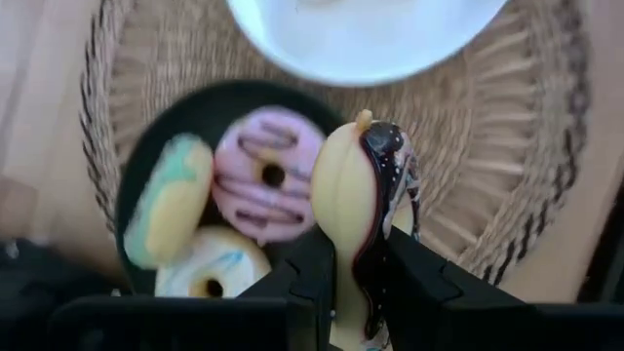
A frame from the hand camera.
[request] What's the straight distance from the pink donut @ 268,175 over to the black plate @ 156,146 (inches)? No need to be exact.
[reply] roughly 3 in
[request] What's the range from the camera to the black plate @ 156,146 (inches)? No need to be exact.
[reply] roughly 9 in
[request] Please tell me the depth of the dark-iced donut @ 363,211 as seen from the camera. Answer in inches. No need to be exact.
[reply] roughly 3 in
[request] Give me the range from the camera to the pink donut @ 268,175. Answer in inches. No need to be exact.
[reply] roughly 8 in
